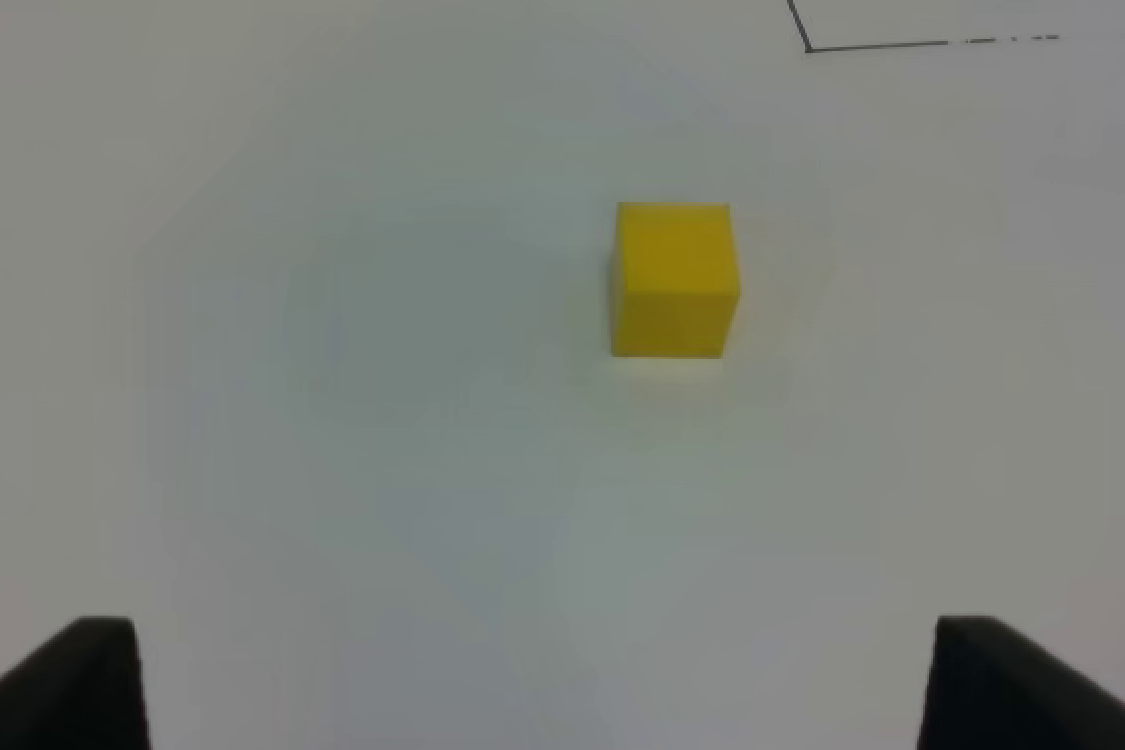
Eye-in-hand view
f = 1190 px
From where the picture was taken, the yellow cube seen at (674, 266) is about 313 mm away.
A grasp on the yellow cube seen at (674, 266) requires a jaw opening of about 33 mm.
